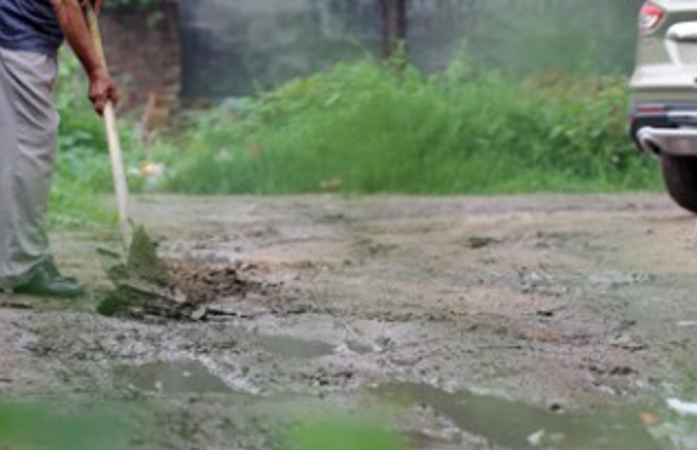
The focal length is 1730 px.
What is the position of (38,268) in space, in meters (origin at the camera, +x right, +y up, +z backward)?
(-1.19, -0.17, -6.59)

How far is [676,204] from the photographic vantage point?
11.4m

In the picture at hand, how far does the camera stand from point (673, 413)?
4297 mm

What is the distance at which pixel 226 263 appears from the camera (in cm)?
796

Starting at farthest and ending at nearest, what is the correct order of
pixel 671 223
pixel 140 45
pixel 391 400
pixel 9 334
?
pixel 140 45 > pixel 671 223 > pixel 9 334 > pixel 391 400

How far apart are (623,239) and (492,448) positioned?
5533 millimetres

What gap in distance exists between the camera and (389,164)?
14368mm

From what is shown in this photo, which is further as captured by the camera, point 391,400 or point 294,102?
point 294,102

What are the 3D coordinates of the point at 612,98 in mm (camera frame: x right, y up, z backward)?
(2329, 1125, -15460)

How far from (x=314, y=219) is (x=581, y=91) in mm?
6778

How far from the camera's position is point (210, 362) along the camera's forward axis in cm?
494

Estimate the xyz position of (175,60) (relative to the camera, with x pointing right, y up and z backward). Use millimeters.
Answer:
(-2167, 2058, -21540)

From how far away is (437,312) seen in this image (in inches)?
240

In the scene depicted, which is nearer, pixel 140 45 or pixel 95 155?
pixel 95 155

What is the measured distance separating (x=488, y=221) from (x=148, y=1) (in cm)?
1147

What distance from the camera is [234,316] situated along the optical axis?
19.4 feet

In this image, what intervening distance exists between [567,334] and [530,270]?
6.86 feet

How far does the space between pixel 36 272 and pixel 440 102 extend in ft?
29.4

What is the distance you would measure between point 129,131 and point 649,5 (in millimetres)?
8033

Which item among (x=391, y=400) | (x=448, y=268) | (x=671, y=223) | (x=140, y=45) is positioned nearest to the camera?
(x=391, y=400)

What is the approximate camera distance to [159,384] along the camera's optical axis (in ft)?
15.0

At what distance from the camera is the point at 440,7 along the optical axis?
22665mm

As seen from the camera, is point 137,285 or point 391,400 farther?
point 137,285
